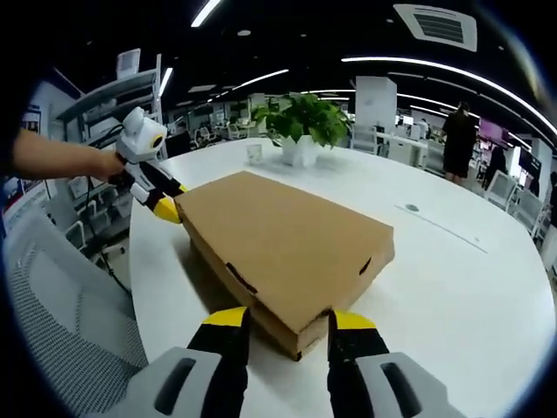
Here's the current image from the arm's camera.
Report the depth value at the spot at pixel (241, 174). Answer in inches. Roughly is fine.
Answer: 13 in
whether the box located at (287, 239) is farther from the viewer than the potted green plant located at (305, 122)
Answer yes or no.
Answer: no
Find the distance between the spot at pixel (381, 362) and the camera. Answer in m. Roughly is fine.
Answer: 0.05 m
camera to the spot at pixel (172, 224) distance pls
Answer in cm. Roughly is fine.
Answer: 37 cm
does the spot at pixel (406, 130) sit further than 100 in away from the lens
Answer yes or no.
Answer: yes
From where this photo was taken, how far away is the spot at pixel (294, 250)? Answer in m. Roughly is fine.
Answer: 0.15 m
